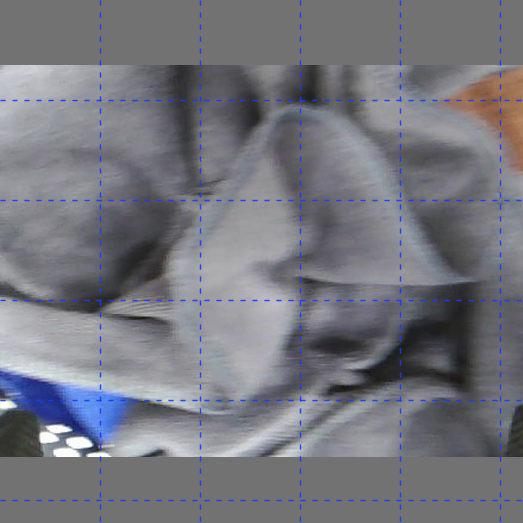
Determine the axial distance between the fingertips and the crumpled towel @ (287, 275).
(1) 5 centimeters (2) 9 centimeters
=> 2
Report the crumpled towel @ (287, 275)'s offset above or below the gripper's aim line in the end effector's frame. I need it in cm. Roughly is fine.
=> 1 centimeter up
